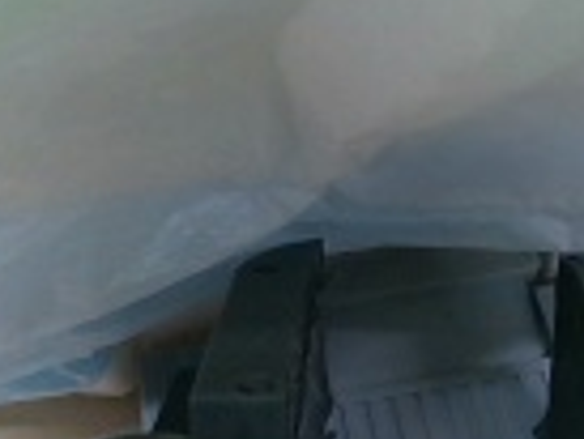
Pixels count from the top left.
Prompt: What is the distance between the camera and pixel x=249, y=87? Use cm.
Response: 7.9 cm

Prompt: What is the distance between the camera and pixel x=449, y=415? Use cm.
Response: 10.3 cm

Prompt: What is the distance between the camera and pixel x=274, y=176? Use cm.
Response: 8.8 cm

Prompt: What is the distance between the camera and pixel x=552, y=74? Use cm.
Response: 7.8 cm

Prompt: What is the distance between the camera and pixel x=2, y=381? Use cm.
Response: 10.3 cm

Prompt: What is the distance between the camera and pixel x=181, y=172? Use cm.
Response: 8.7 cm

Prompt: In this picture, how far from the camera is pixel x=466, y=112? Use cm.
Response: 8.2 cm

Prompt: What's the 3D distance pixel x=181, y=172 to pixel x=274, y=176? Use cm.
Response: 0.9 cm

